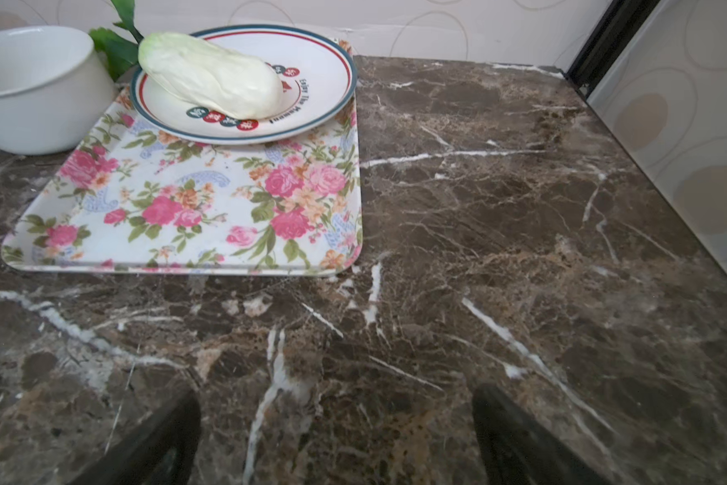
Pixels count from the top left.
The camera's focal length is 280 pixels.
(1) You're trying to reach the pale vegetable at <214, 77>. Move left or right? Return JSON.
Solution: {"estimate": "left"}
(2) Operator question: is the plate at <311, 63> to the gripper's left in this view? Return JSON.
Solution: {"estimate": true}
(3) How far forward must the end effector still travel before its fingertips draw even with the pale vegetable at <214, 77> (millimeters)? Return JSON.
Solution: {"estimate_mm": 184}
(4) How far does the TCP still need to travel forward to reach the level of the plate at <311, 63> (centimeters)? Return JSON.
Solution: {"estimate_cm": 28.3}
